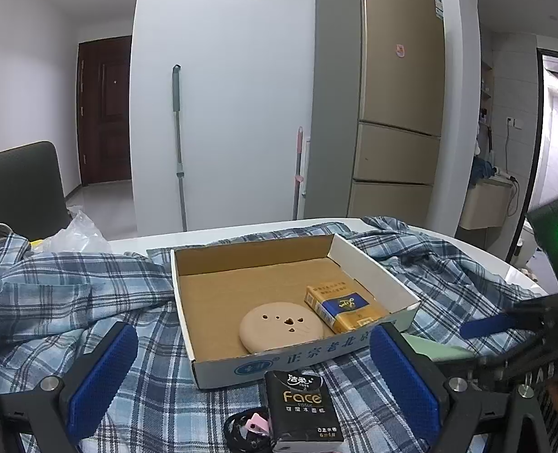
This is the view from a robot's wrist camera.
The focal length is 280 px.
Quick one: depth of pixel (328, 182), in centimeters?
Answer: 134.4cm
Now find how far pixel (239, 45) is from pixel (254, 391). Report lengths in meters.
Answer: 1.448m
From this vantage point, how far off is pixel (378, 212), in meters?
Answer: 1.226m
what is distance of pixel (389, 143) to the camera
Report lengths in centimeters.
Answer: 110.9cm
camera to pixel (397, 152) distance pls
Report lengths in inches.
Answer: 44.8in
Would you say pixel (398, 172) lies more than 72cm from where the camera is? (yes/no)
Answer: yes
